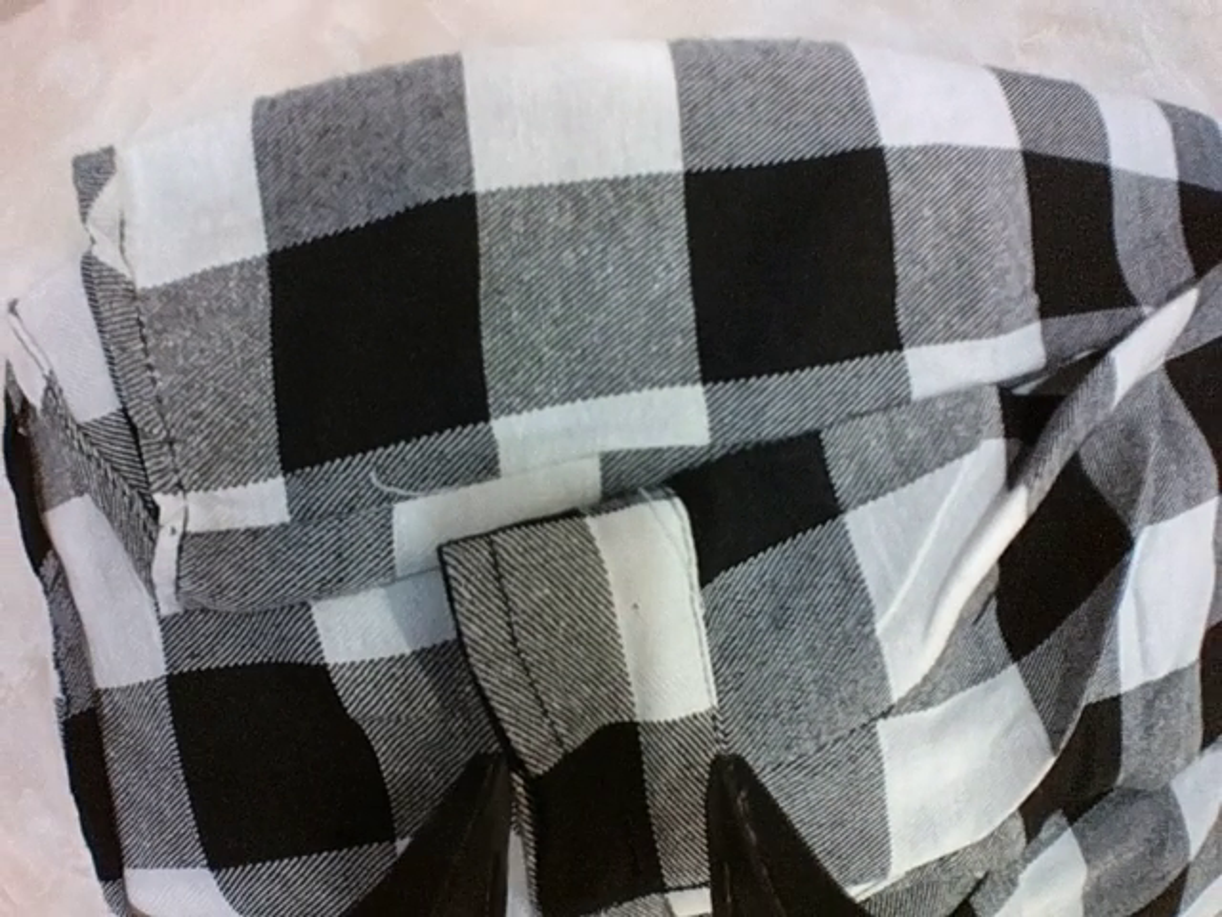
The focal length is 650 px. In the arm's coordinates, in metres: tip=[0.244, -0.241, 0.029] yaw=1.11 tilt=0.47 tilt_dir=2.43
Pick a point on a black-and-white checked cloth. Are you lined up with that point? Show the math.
Black-and-white checked cloth: pixel (778, 371)
Going straight down, the gripper lands at: (598, 746)
Offset right in the picture ≈ 0.033 m
Offset up in the picture ≈ 0.067 m
Picture right, in the arm's axes = (cos(yaw), sin(yaw)) = (cos(1.11), sin(1.11)) = (0.445, 0.896)
Picture up, in the arm's axes = (-sin(yaw), cos(yaw)) = (-0.896, 0.445)
Move = offset right × picture right + offset up × picture up = 0.033 × (0.445, 0.896) + 0.067 × (-0.896, 0.445) = (-0.045, 0.059) m
Goal = tip + move = (0.244, -0.241) + (-0.045, 0.059) = (0.199, -0.182) m
Length of the move = √((-0.045)² + 0.059²) = 0.074 m
Lined up (within 0.02 m)? 0.074 ≥ 0.02, so no
